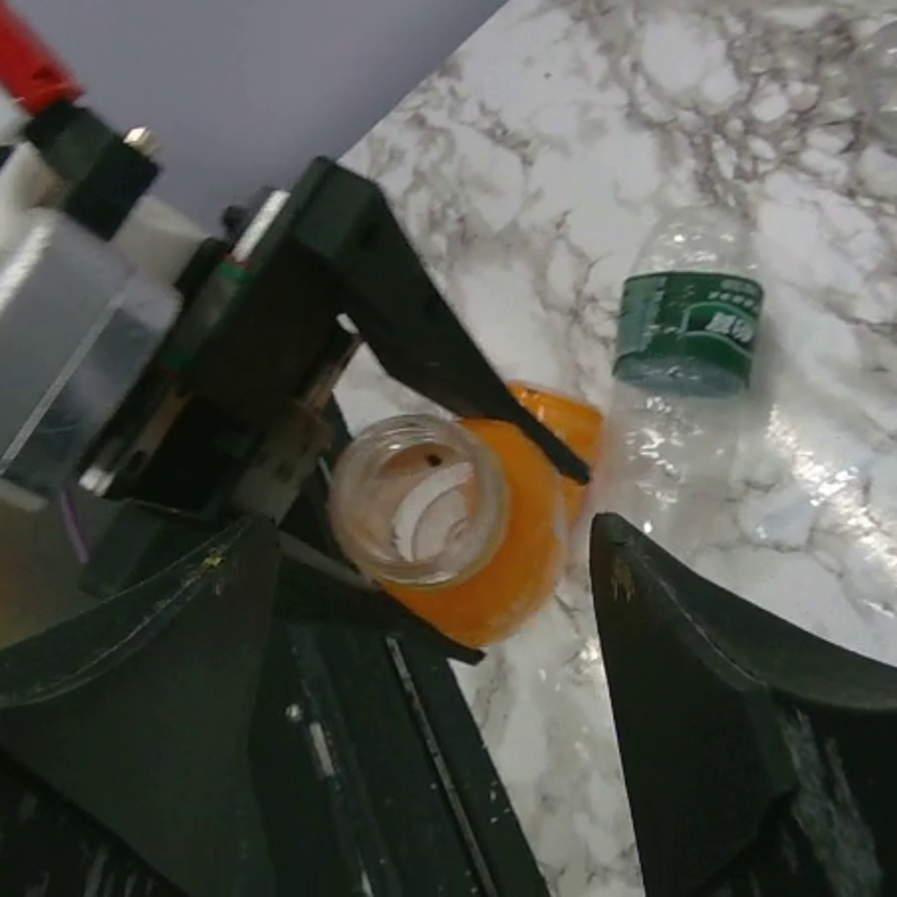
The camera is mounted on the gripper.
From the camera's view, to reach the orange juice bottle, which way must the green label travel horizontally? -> left
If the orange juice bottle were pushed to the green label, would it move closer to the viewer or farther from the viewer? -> farther
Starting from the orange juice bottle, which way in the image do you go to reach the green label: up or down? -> up
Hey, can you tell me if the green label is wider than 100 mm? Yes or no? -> no
